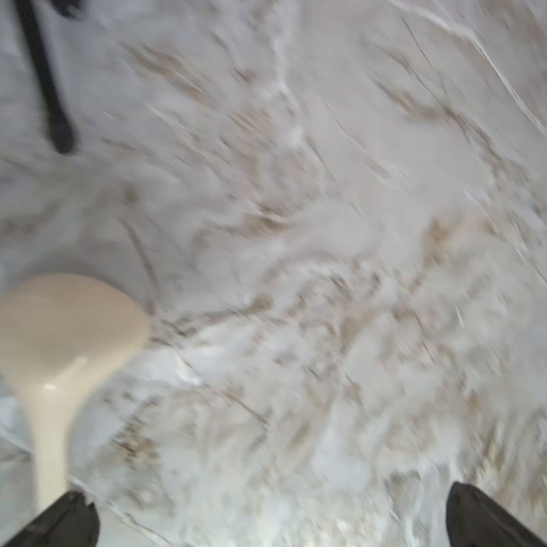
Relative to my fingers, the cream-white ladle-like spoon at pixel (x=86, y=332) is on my left.
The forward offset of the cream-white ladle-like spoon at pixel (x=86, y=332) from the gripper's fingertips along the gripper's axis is 4 in.
